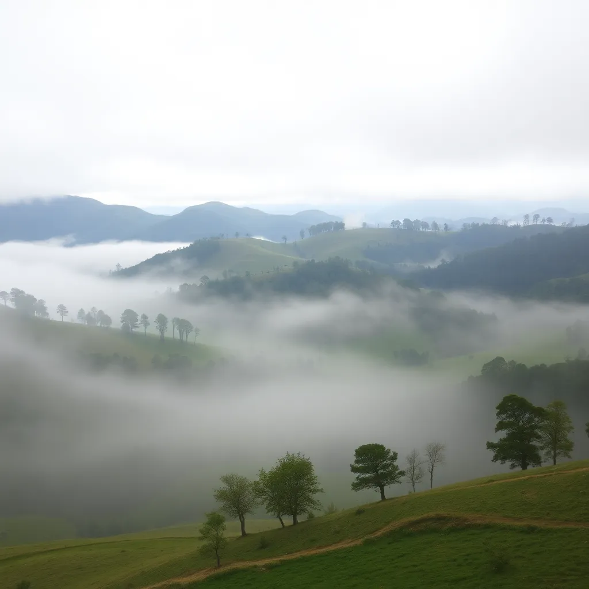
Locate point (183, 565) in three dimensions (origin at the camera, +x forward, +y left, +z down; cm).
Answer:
(4806, 1426, 3494)

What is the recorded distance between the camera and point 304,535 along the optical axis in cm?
4631

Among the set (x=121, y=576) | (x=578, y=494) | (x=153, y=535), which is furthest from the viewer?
(x=153, y=535)

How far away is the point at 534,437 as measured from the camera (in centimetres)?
5900

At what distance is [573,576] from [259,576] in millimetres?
27495

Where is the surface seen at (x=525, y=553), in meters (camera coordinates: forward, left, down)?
(27.83, -17.23, 19.33)

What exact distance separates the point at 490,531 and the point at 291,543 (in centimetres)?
2328

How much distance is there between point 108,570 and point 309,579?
38834 mm

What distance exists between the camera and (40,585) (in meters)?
53.5

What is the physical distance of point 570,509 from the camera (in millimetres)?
32562

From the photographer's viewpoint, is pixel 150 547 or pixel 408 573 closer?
pixel 408 573

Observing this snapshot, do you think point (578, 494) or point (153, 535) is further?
point (153, 535)

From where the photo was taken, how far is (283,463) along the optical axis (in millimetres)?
54750

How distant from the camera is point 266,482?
53.0 meters

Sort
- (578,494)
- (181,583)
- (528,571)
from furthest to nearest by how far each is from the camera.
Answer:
(181,583) > (578,494) > (528,571)

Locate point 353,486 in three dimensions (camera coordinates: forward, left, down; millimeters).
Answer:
(57344, -9062, 29574)

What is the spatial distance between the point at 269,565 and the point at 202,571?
1038cm

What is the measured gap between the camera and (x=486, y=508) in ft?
122

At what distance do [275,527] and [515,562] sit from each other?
5606cm

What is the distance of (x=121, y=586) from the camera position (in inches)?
1860

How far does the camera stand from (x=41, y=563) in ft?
196

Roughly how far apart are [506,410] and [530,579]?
130 ft
